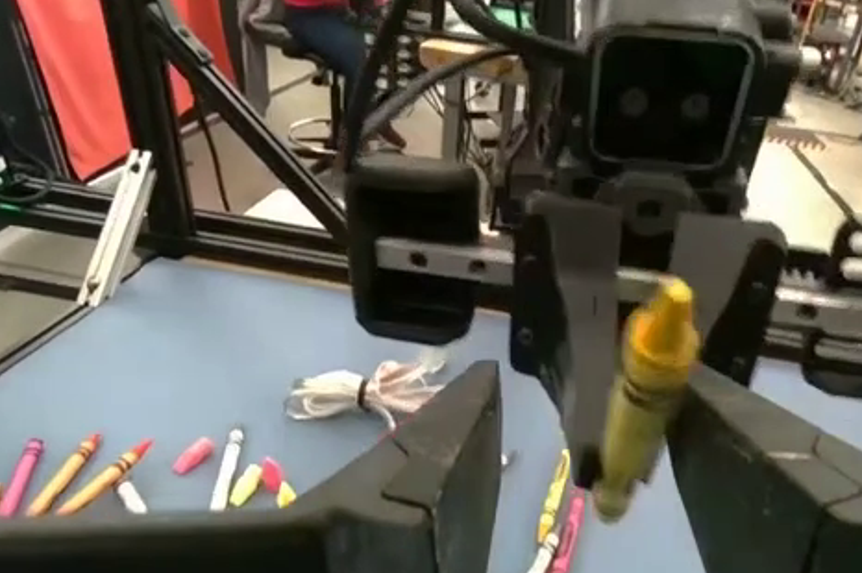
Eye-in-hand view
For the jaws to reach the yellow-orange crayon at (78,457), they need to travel 29 centimeters to the left, 18 centimeters down and 22 centimeters forward.
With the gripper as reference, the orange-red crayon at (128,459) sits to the left.
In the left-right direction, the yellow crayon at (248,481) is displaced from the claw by 18 centimeters to the left.
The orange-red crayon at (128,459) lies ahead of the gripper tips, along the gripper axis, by 22 centimeters.
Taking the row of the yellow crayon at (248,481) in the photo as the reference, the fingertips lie above it.
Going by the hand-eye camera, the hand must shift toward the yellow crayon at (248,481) down.
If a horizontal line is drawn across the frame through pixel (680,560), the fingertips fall above it.
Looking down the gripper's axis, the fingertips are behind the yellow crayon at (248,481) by 22 centimeters.
